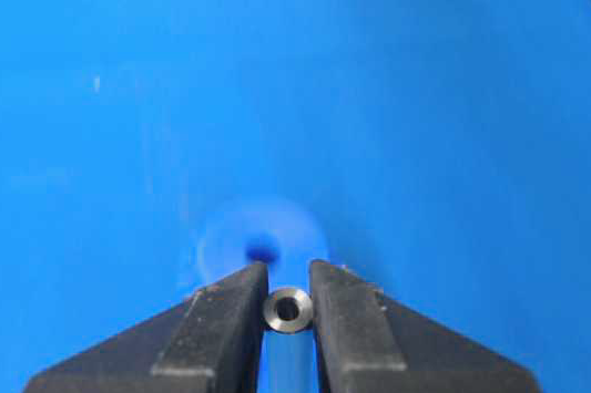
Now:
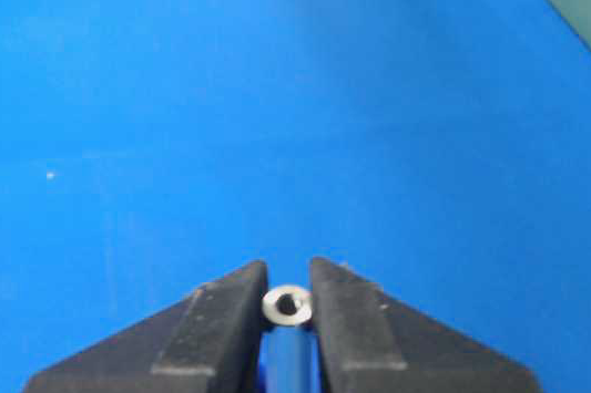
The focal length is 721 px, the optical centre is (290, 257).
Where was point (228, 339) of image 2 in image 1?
on the gripper
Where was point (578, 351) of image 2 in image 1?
[525, 303]
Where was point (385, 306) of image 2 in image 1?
on the gripper
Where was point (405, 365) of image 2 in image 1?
on the gripper
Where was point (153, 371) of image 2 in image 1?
on the gripper
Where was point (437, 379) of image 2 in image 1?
on the gripper
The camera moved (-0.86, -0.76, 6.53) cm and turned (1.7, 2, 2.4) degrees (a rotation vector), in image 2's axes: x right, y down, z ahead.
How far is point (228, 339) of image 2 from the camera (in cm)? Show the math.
In image 1: it moves with the camera, so can't triangulate
Depth by eye ~ 11.4 cm
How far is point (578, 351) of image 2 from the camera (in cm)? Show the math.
In image 1: (525, 303)
Lens distortion: small
Corrected for the turn = (525, 303) rotated by (-1.7, -2, -2.4) degrees = (500, 315)
Shift in x = 500 - 578 = -78 px
Pixels from centre = 500 - 290 = 210 px
Depth = (focal length * move right - pixels from centre * move ahead) / shift = (721 * (-0.86) - 210 * 6.53) / (-78) = (-620.06 - 1371.3) / (-78) = -1991.36 / (-78) = 25.5 cm
